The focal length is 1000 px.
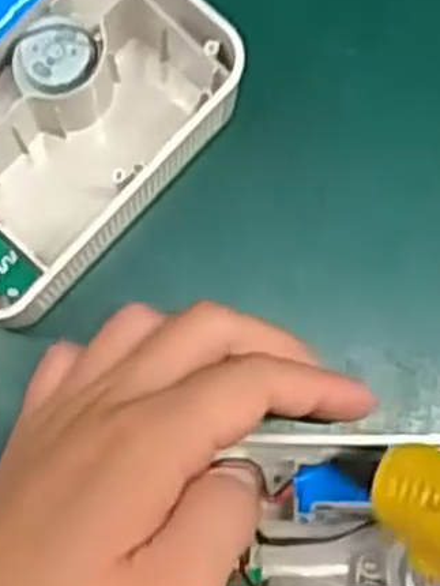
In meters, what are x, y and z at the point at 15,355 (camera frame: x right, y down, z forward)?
(-0.075, 0.023, 0.365)

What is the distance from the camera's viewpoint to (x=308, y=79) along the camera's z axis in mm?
384

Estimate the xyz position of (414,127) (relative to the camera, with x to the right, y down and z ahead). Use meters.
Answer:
(0.072, -0.061, 0.386)

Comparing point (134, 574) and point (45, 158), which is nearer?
point (134, 574)

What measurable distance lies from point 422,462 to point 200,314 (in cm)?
9.0

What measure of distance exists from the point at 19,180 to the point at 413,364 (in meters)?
0.159

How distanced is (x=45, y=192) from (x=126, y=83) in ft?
0.161

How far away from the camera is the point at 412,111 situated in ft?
1.267

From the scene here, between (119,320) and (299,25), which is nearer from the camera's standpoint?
(119,320)

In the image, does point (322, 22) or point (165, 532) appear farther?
point (322, 22)

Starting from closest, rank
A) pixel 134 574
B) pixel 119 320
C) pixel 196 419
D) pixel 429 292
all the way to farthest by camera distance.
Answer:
pixel 134 574
pixel 196 419
pixel 119 320
pixel 429 292

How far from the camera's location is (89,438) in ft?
0.964

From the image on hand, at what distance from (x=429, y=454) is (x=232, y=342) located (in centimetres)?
7.8

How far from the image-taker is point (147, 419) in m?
0.289

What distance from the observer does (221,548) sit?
28.1 cm

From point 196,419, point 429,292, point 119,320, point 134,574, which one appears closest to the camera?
point 134,574

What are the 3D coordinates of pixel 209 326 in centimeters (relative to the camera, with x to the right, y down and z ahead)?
(-0.4, 1.1, 33.3)

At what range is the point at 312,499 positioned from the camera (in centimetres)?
33.2

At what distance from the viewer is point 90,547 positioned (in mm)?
270

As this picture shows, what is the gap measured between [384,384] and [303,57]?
125 mm

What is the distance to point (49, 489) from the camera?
0.946ft

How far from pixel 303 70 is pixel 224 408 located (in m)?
0.146

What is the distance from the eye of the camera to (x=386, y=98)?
0.386m
